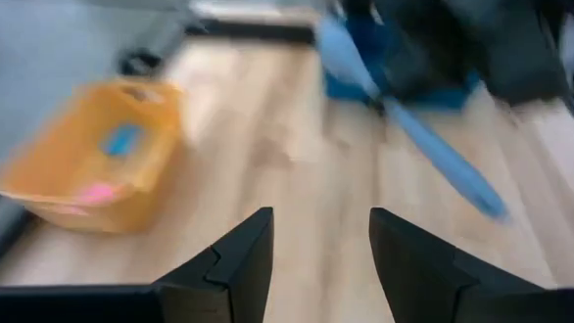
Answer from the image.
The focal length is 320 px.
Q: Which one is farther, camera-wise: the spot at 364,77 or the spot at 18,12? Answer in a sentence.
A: The spot at 18,12 is the more distant one.
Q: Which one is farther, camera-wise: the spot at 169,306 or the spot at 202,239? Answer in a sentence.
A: The spot at 202,239 is the more distant one.
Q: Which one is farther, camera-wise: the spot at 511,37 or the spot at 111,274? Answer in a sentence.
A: The spot at 111,274 is the more distant one.
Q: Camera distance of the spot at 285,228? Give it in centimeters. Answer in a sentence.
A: The depth is 37 cm.
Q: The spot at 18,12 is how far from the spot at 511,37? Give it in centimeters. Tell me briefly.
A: Around 368 cm.
